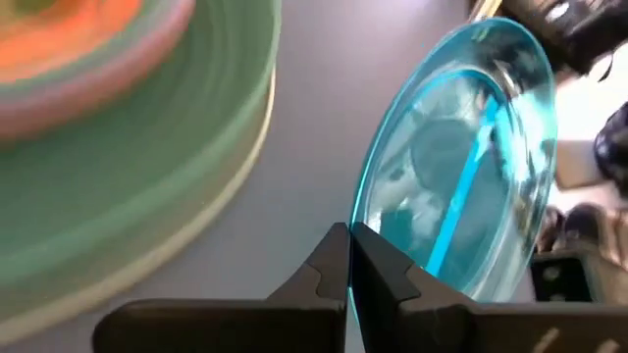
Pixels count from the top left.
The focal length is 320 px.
Depth-wise, how much farther is the point at (x=489, y=240) than the point at (x=62, y=193) in millimetres? Roughly is fine.
approx. 44 millimetres
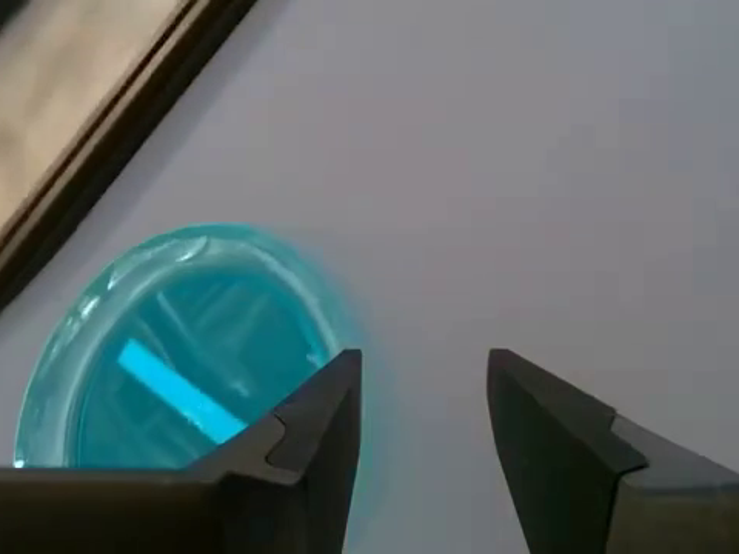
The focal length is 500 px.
Depth-wise, how much farther is the small blue plate at (x=180, y=370) than the point at (x=699, y=137) in millimetres? Roughly is fine.
approx. 49 millimetres
